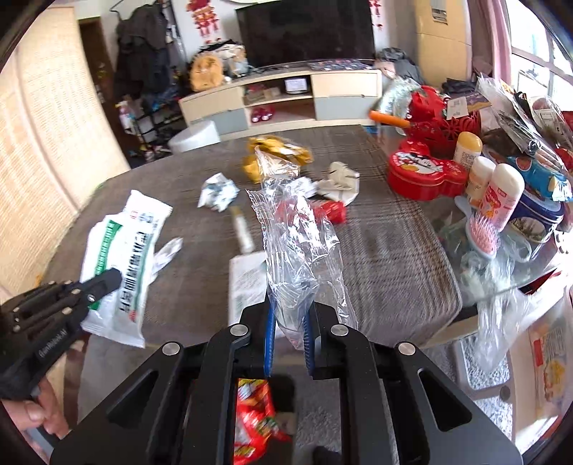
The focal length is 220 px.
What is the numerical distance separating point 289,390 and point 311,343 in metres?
0.307

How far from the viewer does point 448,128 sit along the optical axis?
0.973ft

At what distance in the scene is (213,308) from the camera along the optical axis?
9.58 inches

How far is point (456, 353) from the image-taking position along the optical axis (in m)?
0.415

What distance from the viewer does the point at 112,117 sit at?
1.576 meters

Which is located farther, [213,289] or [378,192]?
[378,192]

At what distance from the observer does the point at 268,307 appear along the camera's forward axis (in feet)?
0.305

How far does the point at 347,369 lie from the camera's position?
0.056m

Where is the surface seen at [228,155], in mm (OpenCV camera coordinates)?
(-144, -200, 519)

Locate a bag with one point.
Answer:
(297, 243)

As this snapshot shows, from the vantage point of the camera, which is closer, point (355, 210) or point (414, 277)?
point (414, 277)

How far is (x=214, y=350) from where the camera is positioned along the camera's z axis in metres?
0.063

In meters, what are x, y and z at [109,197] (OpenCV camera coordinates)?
(-0.572, -0.122, 0.541)

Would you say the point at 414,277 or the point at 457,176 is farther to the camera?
the point at 457,176

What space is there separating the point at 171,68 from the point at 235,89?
76.2 centimetres

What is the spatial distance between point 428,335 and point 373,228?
6.34 inches

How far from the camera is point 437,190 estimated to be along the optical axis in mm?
291

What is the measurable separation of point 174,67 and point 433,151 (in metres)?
2.090
